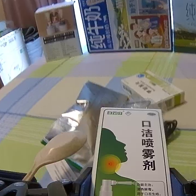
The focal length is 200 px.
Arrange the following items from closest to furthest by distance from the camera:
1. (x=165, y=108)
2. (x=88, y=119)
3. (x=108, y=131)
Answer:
(x=108, y=131)
(x=88, y=119)
(x=165, y=108)

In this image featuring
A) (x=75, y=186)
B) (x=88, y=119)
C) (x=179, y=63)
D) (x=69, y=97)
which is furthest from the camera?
(x=179, y=63)

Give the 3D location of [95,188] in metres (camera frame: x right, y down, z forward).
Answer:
(-0.002, 0.054, 0.116)

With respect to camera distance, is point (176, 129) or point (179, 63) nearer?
point (176, 129)

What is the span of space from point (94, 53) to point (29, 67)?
0.786 feet

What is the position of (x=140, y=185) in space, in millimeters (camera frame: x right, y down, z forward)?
(25, 52, 114)

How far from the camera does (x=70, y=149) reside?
0.202 meters

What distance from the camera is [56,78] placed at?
58.1 centimetres

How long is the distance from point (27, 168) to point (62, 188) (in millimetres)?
245

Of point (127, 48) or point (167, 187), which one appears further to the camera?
point (127, 48)

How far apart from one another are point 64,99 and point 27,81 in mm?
209

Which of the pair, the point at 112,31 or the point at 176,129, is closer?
the point at 176,129

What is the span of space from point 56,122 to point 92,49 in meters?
0.431

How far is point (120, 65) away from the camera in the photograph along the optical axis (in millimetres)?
568

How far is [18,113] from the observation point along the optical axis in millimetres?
461

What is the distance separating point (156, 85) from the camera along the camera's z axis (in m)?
0.388

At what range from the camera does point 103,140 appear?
0.145 m

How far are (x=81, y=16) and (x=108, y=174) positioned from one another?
597mm

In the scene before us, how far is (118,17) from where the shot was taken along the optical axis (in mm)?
592

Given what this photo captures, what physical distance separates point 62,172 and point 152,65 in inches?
15.36

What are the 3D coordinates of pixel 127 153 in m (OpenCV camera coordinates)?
(0.019, 0.037, 0.134)

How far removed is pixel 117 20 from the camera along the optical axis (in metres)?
0.598

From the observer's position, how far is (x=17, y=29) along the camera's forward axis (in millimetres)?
1375
